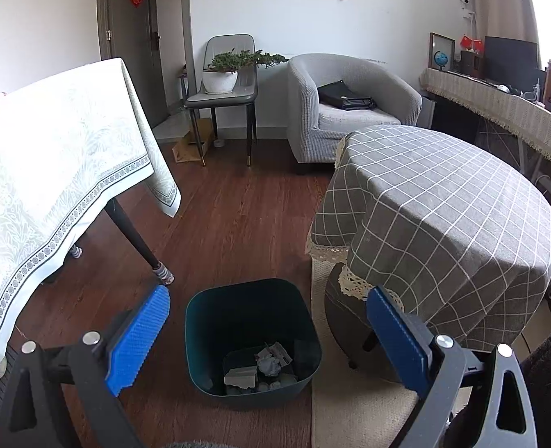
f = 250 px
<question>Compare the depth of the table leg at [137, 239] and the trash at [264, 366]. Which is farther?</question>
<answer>table leg</answer>
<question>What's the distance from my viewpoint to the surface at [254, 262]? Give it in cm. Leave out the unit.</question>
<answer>90.3</answer>
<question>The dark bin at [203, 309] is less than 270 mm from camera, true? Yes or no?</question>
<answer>No.</answer>
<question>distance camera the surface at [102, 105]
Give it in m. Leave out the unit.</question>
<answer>0.361</answer>
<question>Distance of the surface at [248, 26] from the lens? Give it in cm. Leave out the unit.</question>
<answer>133.0</answer>
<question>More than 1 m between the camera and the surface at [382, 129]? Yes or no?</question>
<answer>No.</answer>
